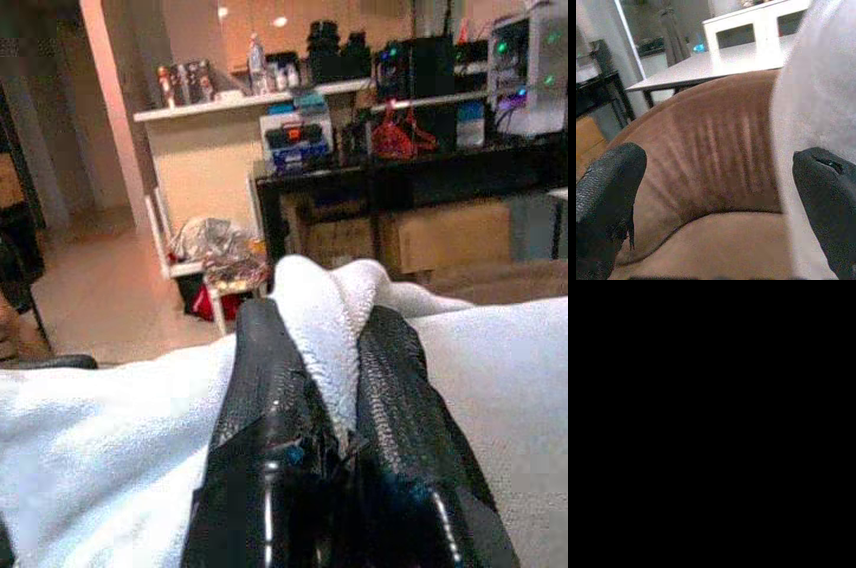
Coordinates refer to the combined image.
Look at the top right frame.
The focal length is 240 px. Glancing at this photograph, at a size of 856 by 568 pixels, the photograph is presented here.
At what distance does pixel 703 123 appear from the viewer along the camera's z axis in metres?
0.66

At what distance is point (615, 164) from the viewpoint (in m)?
0.07

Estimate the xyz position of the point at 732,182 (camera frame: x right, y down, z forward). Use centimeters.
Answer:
(4.5, 11.8, 65.8)

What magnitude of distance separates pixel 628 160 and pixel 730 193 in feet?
2.01

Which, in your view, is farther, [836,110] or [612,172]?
[836,110]

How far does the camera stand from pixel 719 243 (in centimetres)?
60.1

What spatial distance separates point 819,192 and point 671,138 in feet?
1.97

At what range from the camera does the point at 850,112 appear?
0.291ft

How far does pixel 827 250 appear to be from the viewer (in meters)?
0.08

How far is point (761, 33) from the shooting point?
4.088 feet

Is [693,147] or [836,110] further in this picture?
[693,147]

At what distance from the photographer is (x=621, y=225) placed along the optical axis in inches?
2.90

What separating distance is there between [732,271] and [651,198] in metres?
0.26

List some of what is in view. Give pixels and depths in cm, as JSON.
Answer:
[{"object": "pillow", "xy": [839, 99], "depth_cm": 9.0}]

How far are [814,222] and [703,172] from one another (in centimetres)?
58.9

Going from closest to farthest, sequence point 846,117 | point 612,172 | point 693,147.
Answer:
point 612,172
point 846,117
point 693,147

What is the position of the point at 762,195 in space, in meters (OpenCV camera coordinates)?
(0.124, 0.147, 0.644)

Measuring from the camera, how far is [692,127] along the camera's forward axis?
66.3 cm
